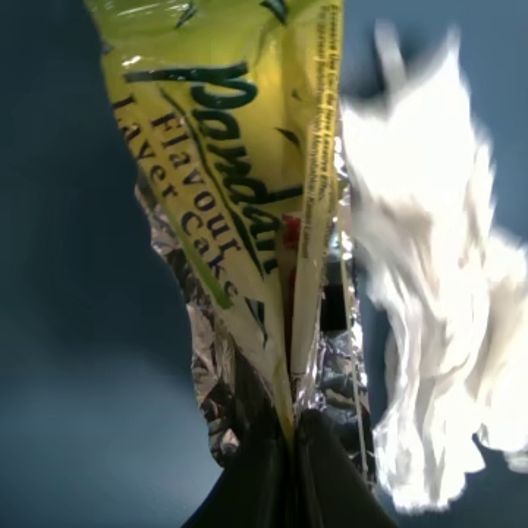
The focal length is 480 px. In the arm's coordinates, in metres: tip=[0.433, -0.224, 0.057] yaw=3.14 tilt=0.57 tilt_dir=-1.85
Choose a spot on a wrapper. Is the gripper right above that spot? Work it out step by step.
Wrapper: at (220, 66)
Going straight down, the gripper lands at: (259, 401)
Error right in the picture ≈ -0.014 m
Error up in the picture ≈ 0.068 m
Picture right, in the arm's axes = (cos(yaw), sin(yaw)) = (cos(3.14), sin(3.14)) = (-1.000, 0.002)
Picture up, in the arm's axes = (-sin(yaw), cos(yaw)) = (-0.002, -1.000)
Move = error right * picture right + error up * picture up = -0.014 * (-1.000, 0.002) + 0.068 * (-0.002, -1.000) = (0.014, -0.068) m
Target = tip + move = (0.433, -0.224) + (0.014, -0.068) = (0.447, -0.292) m
Length of the move = sqrt(0.014^2 + (-0.068)^2) = 0.069 m
Lined up (within 0.02 m)? 0.069 >= 0.02, so no
